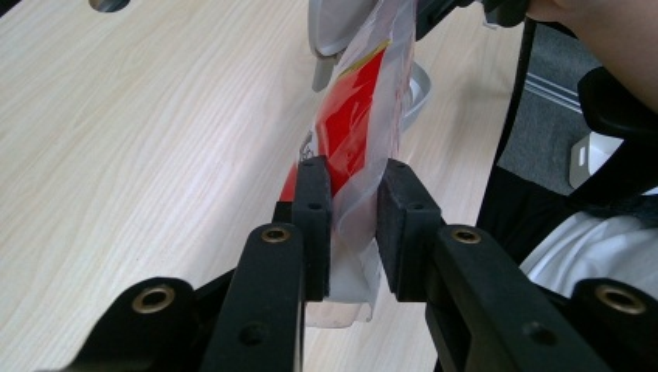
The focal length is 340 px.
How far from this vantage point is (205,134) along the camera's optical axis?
36.6 cm

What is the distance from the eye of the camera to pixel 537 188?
1.550ft

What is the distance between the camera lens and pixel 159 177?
0.342m

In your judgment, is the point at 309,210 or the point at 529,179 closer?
the point at 309,210

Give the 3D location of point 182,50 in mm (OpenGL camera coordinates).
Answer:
(-177, 164, -404)

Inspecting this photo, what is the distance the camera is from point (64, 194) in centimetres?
32.6

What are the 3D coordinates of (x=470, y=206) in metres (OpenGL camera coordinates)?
(0.154, -0.023, -0.365)

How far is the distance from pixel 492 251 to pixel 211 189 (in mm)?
312

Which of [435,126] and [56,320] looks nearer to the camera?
[56,320]

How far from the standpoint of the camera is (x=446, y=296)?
77 mm

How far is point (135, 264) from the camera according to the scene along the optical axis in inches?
12.17

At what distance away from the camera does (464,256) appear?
7.0cm

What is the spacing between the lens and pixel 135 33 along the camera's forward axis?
16.01 inches

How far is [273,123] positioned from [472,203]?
236 millimetres

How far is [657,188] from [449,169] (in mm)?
302

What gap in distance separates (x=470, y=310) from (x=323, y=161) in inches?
2.94

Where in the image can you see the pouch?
(357, 126)

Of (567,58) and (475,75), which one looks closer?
(475,75)
